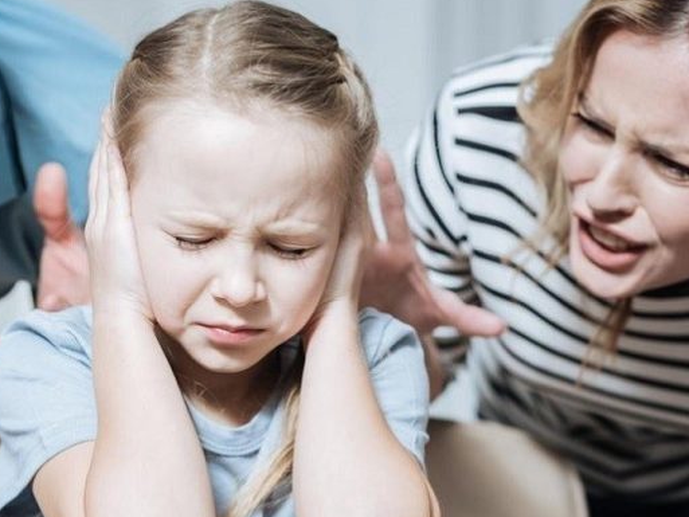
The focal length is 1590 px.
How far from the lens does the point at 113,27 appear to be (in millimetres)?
2249

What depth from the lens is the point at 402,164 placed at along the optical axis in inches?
62.7

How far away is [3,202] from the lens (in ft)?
4.64

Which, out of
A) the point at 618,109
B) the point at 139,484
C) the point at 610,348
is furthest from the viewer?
the point at 610,348

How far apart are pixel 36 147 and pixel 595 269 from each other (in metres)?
0.52

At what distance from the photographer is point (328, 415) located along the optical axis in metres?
1.05

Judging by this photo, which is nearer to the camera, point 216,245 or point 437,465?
point 216,245

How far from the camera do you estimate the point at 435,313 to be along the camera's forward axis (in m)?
1.37

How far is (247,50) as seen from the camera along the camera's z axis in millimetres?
1035

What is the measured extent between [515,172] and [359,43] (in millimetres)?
844

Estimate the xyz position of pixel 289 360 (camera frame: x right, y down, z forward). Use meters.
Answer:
(-0.04, 0.07, 1.15)

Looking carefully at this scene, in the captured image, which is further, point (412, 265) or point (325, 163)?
point (412, 265)

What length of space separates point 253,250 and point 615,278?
380 mm

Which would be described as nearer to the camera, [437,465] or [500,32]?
[437,465]

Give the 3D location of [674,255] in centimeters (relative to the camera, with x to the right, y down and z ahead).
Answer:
(26, 0, 126)

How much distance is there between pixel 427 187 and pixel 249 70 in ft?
1.56

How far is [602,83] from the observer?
1222 millimetres

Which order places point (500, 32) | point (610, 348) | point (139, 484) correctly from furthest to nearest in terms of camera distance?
point (500, 32)
point (610, 348)
point (139, 484)

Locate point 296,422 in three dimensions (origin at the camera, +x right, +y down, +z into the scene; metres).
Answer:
(-0.03, 0.11, 1.09)

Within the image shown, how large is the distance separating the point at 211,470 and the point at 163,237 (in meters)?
0.17

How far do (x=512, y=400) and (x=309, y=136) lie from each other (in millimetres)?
604

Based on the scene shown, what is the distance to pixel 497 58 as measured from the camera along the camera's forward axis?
1.49m

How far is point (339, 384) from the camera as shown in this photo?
106cm
